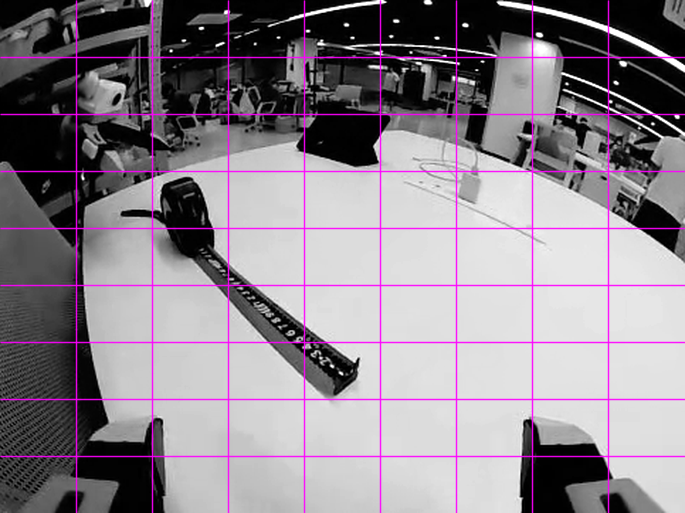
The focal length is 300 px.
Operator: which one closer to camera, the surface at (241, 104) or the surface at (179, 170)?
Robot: the surface at (179, 170)
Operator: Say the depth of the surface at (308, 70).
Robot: 555.2 centimetres
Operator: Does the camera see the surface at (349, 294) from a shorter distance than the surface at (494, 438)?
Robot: no
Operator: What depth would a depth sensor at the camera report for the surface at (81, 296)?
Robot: 27.9 centimetres
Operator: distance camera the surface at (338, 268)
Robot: 32.7 centimetres
